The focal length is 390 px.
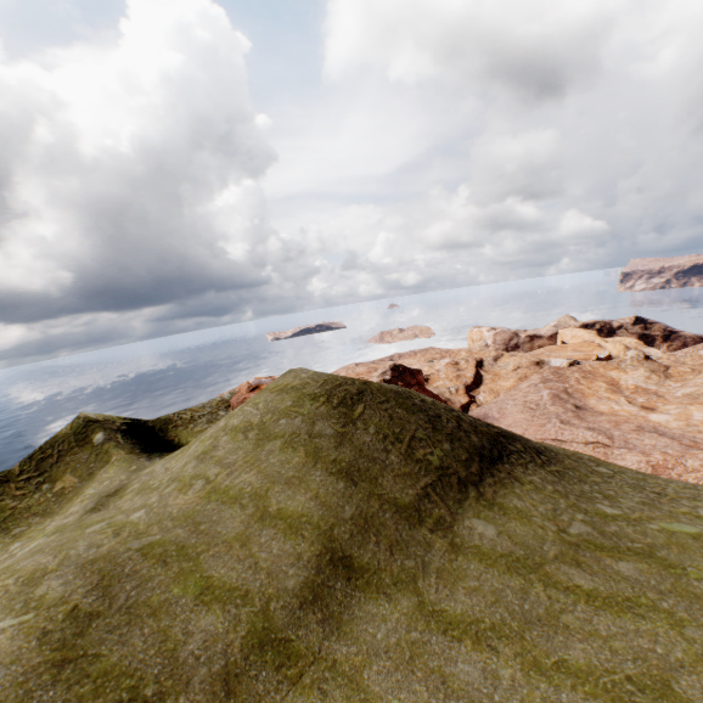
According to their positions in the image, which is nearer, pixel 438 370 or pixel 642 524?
pixel 642 524

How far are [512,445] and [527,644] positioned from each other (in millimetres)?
13059

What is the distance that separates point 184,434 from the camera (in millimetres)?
35477

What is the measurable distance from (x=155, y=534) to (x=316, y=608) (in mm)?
6508

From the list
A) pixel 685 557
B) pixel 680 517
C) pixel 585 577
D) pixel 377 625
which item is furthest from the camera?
pixel 680 517

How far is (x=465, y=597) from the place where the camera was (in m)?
11.0

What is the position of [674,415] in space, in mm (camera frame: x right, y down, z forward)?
(27423, 5612, 31850)

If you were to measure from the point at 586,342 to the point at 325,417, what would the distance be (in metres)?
71.3

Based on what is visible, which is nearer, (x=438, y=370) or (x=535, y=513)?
(x=535, y=513)

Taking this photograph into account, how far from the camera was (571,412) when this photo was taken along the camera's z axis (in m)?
36.2

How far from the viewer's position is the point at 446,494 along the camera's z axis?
50.3 feet

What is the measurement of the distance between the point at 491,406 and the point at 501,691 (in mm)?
41241

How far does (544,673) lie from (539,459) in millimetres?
13744

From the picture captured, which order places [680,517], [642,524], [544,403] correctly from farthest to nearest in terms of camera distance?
[544,403] → [680,517] → [642,524]

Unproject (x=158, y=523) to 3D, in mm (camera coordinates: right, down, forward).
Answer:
(-6991, 6361, 14223)

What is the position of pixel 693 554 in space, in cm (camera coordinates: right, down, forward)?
(1177, 703, 1270)

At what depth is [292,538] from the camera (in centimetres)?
1267

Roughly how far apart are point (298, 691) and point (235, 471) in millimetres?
8773

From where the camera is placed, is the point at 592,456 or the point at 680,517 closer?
the point at 680,517

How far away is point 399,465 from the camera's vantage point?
16120 millimetres

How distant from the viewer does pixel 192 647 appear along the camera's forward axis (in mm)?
9414

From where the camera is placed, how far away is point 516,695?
8169mm

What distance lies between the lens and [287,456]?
16.3 m
